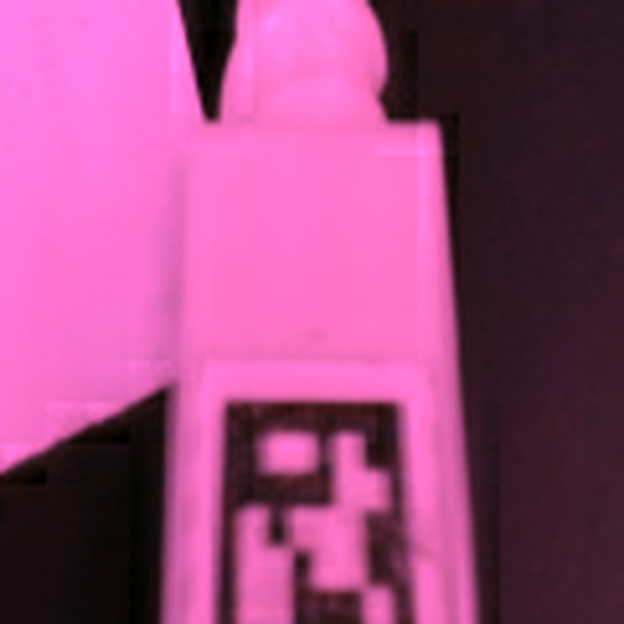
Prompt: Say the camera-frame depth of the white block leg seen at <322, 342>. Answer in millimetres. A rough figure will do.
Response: Depth: 79mm.

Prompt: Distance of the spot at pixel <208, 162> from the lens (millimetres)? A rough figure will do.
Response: 86mm, roughly.

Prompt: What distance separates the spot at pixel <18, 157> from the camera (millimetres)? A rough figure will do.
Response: I'd estimate 132mm.

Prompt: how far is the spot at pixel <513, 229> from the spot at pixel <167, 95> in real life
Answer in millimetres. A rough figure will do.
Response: approx 58mm

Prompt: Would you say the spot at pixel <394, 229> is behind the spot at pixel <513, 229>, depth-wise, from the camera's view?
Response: no

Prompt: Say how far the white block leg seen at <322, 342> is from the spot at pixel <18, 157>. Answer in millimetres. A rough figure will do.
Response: I get 74mm.

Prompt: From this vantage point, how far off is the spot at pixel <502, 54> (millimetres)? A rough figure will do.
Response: I'd say 144mm.

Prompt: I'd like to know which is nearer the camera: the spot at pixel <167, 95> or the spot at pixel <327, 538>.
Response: Going with the spot at pixel <327, 538>.

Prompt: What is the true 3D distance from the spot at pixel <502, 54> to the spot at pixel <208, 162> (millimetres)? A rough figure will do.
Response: Around 74mm, point to point.

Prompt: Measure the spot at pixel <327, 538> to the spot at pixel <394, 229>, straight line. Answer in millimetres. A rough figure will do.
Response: Somewhere around 20mm.

